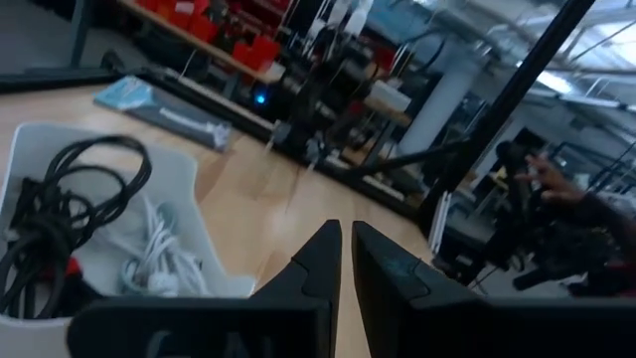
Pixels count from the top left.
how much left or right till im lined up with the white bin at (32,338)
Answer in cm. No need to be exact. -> Close to 15cm left.
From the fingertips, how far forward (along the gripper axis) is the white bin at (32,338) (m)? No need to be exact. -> The white bin at (32,338): 0.02m.
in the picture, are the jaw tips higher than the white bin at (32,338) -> Yes.
